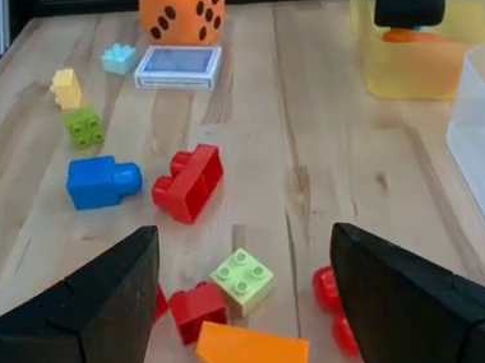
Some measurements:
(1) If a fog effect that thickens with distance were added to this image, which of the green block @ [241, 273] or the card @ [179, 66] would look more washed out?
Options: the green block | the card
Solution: the card
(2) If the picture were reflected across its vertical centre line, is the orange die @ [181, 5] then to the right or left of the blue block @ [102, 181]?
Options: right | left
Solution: left
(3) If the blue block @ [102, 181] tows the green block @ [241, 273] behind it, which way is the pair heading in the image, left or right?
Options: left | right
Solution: left
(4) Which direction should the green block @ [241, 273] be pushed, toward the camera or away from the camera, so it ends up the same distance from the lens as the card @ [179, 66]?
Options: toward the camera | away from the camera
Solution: away from the camera
